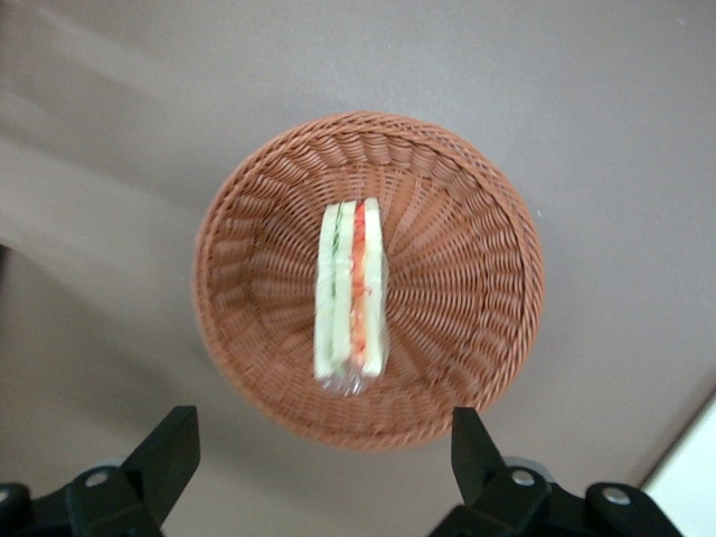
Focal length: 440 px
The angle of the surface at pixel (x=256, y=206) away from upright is 29°.
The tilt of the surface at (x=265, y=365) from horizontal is 49°.
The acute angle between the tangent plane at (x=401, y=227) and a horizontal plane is 10°.
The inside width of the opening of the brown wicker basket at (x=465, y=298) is 27.4 cm.
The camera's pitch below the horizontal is 75°.
